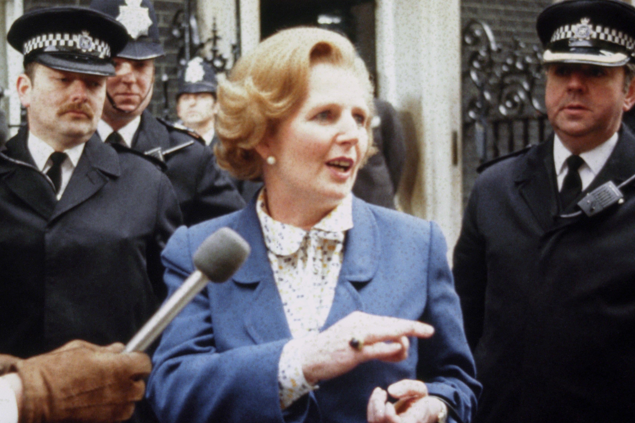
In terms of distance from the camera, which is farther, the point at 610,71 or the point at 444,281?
the point at 610,71

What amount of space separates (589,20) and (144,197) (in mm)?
1605

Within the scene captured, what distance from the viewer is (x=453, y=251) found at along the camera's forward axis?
10.7 feet

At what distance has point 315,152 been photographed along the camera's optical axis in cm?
218

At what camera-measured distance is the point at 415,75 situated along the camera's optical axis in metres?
8.13

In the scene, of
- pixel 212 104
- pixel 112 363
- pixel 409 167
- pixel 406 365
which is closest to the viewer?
pixel 112 363

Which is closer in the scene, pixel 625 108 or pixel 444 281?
pixel 444 281

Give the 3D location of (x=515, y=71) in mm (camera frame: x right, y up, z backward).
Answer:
(1688, 1198, -7853)

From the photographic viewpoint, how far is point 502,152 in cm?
848

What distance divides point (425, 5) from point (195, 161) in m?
4.86

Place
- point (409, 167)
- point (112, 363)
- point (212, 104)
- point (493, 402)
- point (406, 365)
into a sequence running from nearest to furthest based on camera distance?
point (112, 363), point (406, 365), point (493, 402), point (212, 104), point (409, 167)

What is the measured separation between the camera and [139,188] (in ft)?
9.83

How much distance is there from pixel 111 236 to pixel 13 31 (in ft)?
2.77

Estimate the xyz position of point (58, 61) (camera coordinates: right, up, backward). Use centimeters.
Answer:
(-86, 50, -296)

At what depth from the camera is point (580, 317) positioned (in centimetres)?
275

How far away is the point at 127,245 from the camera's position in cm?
285

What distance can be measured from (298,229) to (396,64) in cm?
634

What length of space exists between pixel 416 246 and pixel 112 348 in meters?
0.84

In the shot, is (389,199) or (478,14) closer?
(389,199)

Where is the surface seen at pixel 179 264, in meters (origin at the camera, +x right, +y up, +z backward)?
(-0.34, -0.13, -2.21)

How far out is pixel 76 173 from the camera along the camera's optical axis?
9.60ft

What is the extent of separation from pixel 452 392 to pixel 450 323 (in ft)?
0.56

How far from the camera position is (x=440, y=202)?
26.5 feet
